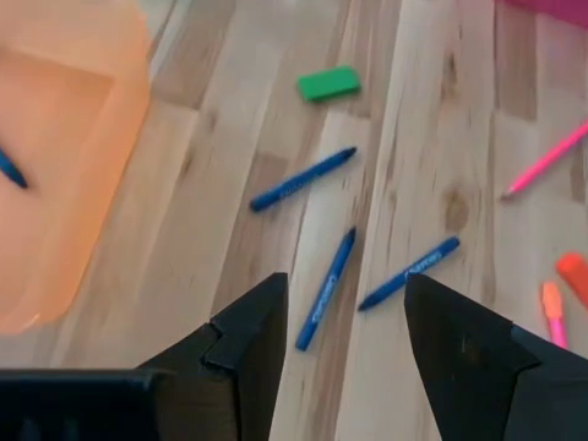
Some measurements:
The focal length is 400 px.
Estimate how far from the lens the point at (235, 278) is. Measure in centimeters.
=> 25.2 centimeters.
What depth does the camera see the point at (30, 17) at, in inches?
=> Estimated at 11.4 inches.
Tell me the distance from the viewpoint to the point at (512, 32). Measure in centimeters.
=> About 35.4 centimeters.
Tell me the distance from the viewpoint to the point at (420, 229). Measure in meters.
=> I'd say 0.280 meters.
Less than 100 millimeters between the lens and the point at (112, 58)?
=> No.
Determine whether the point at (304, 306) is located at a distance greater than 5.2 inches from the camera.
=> Yes.
